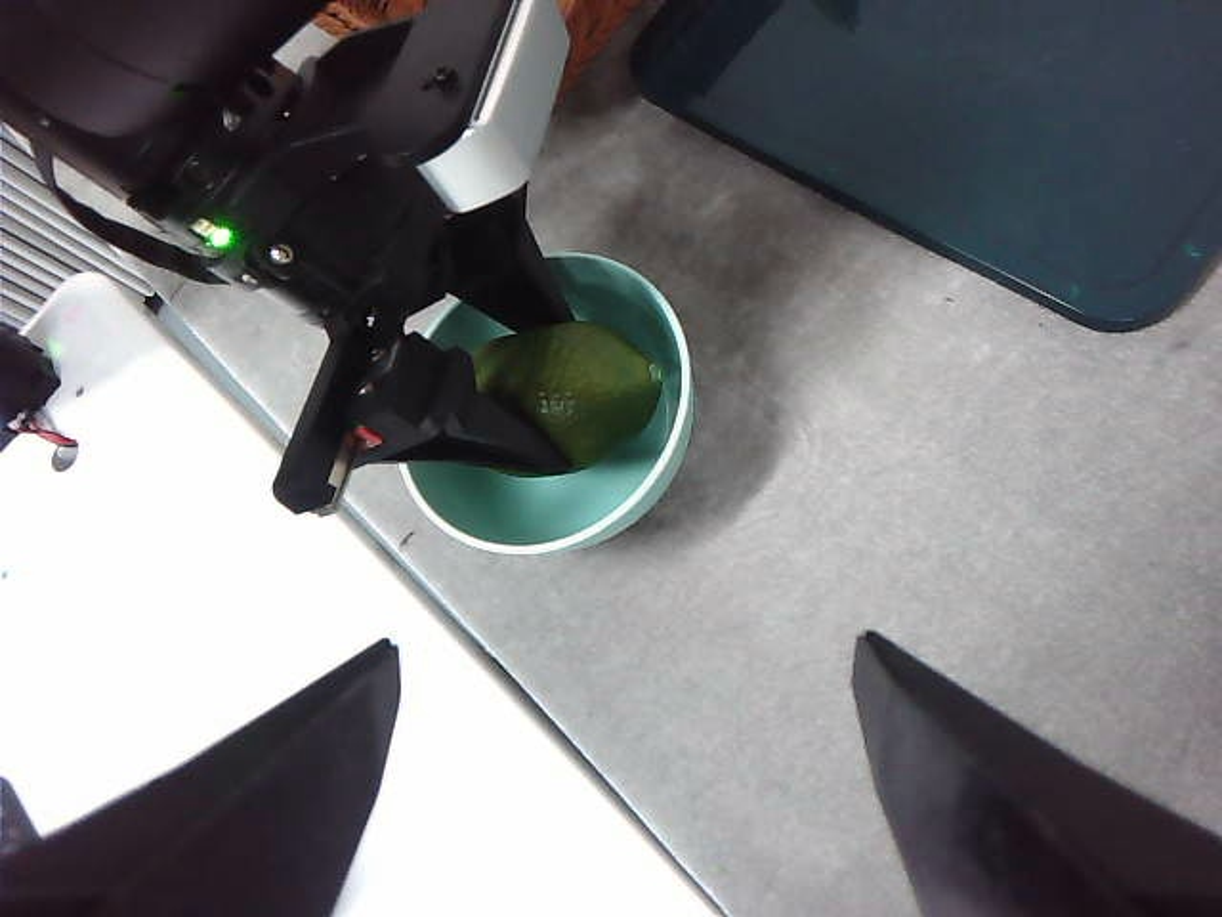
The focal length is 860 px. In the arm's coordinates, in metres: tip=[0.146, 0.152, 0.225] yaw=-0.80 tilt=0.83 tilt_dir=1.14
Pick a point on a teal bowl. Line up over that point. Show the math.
Teal bowl: pixel (493, 511)
Where the gripper would land: (836, 749)
Offset right in the image ≈ -0.121 m
Offset up in the image ≈ 0.087 m
Image right, in the arm's axes = (cos(yaw), sin(yaw)) = (cos(-0.80), sin(-0.80)) = (0.697, -0.717)
Image up, in the arm's axes = (-sin(yaw), cos(yaw)) = (0.717, 0.697)
Move = offset right × image right + offset up × image up = -0.121 × (0.697, -0.717) + 0.087 × (0.717, 0.697) = (-0.022, 0.147) m
Target = tip + move = (0.146, 0.152) + (-0.022, 0.147) = (0.124, 0.299) m
Distance to move = √((-0.022)² + 0.147²) = 0.149 m
Lined up already (within 0.02 m)? 0.149 ≥ 0.02, so no
